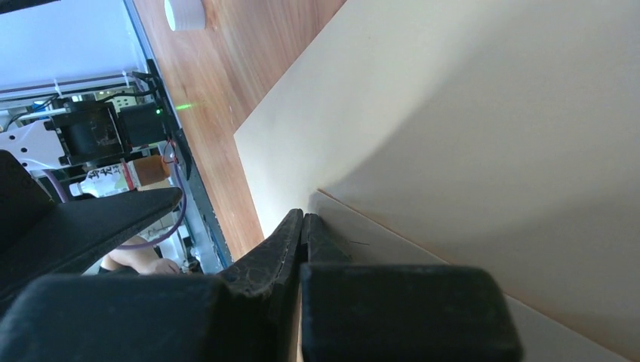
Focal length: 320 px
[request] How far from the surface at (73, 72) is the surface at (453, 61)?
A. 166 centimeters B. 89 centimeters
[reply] B. 89 centimeters
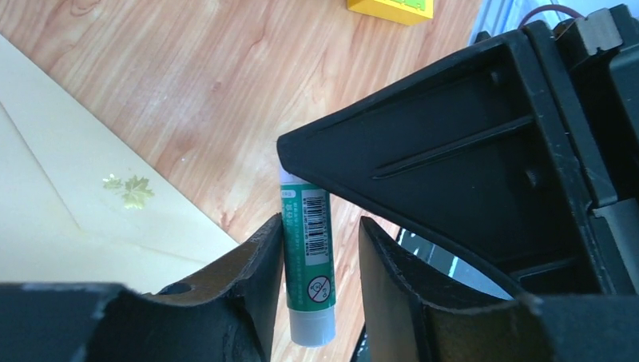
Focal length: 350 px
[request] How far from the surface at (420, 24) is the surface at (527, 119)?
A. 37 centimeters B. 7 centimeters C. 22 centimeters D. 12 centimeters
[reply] A. 37 centimeters
